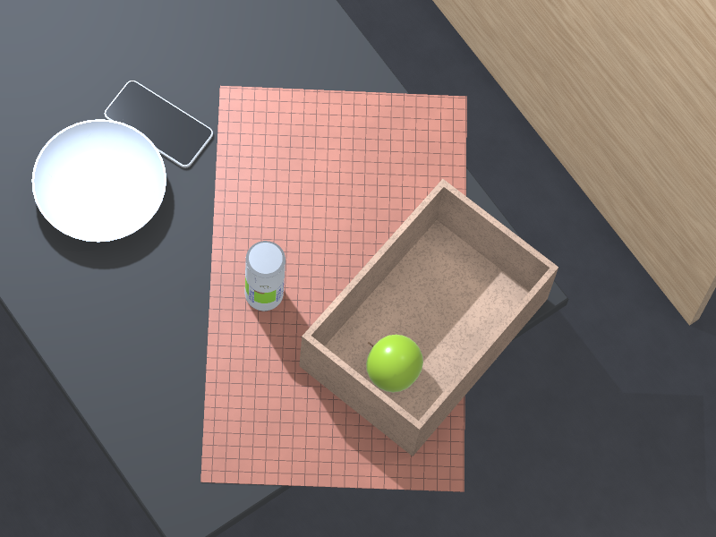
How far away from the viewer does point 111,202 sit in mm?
3333

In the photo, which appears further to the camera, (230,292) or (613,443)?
(613,443)

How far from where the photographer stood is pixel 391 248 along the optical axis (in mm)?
3218

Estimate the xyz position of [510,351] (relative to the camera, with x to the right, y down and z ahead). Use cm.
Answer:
(25.3, 13.7, 395.0)

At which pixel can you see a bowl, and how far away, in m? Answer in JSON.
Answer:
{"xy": [98, 180], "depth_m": 3.344}

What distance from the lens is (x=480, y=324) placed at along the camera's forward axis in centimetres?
329.4

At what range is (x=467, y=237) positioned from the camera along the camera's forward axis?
332.0cm

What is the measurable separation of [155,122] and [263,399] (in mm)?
439

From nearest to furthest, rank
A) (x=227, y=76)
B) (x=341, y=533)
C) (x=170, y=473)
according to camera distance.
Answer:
(x=170, y=473)
(x=227, y=76)
(x=341, y=533)

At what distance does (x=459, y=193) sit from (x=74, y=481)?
3.110 feet

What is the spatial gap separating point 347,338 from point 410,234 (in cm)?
16.8

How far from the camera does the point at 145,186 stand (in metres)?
3.34

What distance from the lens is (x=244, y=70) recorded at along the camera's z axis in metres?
3.42

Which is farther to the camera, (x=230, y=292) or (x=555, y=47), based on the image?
(x=555, y=47)

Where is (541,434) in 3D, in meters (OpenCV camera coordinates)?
(0.300, 0.272, 3.899)

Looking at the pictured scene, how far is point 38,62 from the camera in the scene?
341.1 centimetres

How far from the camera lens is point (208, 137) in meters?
3.37

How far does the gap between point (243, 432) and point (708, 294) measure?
0.98 m
